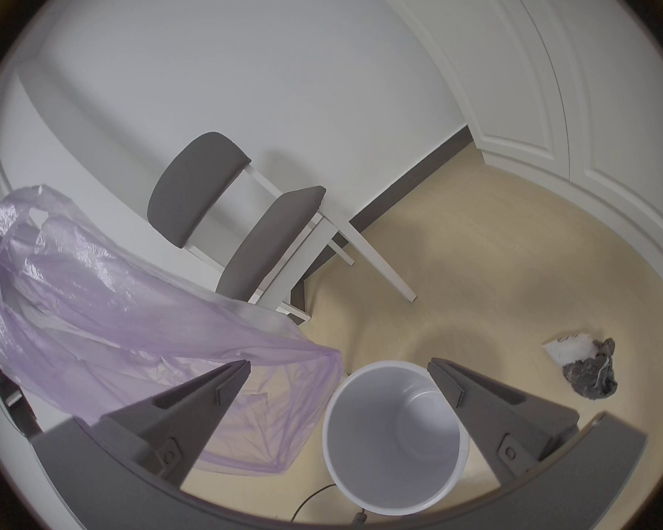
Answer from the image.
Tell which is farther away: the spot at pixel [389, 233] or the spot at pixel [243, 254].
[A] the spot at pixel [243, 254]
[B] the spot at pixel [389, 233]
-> B
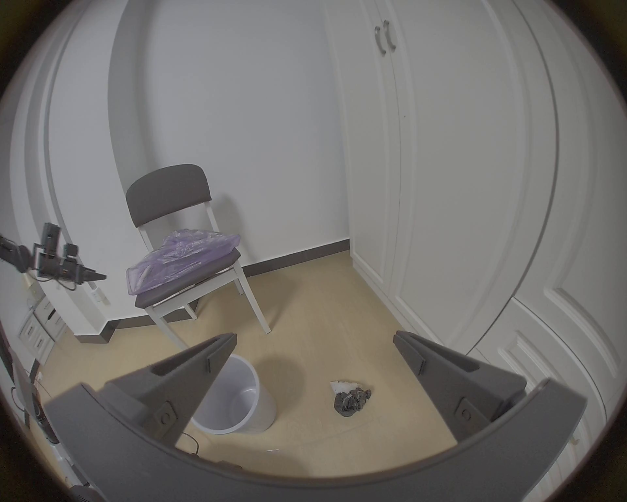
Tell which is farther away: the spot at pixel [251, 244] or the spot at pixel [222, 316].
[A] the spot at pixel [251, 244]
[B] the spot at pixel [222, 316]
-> A
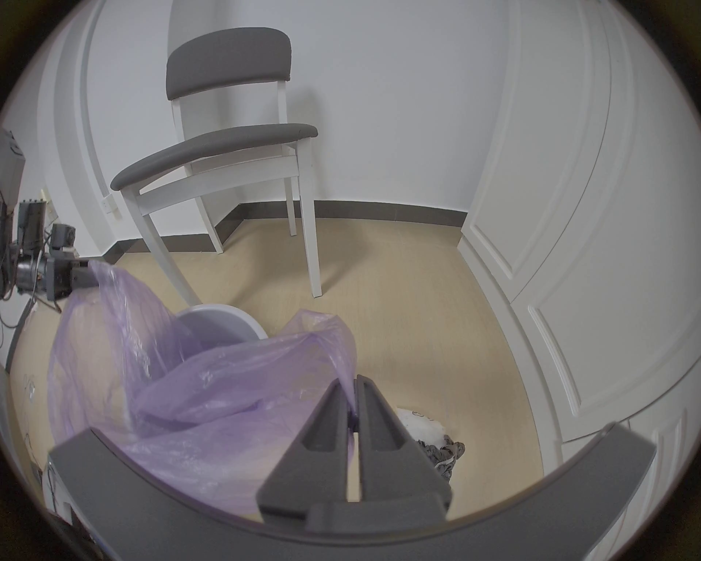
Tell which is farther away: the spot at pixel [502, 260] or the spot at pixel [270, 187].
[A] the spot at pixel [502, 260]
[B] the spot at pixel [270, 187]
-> B
